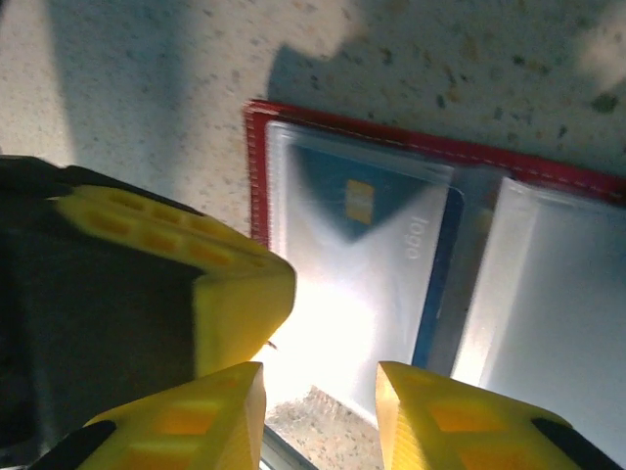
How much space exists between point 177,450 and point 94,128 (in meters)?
0.223

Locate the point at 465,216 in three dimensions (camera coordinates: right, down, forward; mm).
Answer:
(36, -5, 90)

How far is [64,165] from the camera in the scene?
11.53 inches

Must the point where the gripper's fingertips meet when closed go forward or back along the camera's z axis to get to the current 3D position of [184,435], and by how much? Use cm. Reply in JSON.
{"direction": "back", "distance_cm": 3.4}

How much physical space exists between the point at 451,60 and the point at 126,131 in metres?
0.174

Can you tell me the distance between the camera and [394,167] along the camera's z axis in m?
0.098

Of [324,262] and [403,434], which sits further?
[324,262]

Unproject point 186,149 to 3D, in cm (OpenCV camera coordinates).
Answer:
(-5.6, -3.9, 16.7)

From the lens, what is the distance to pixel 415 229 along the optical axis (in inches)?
3.94

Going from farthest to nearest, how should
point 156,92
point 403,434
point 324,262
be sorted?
1. point 156,92
2. point 324,262
3. point 403,434

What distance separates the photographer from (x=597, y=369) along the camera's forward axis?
0.274 feet

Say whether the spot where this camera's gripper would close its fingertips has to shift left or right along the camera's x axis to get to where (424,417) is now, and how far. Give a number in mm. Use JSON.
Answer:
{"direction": "right", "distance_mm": 17}

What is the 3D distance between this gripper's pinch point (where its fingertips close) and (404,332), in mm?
34

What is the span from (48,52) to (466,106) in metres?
0.257

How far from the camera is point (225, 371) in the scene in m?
0.083

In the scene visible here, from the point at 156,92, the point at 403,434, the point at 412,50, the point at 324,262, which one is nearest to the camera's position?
the point at 403,434

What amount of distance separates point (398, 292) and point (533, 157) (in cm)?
5.0

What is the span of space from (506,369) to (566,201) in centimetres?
4.7

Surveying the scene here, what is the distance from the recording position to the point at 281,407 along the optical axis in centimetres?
19.9

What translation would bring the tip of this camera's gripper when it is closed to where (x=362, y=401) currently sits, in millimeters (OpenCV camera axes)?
(17, 28, 53)

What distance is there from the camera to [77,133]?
0.247 meters

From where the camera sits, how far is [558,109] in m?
0.073

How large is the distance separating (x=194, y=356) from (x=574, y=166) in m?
0.089

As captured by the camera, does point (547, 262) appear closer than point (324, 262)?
Yes

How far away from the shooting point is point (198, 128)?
0.508 ft

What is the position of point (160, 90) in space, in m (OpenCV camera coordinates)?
(-0.066, -0.064, 0.163)

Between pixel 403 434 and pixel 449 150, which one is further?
pixel 449 150
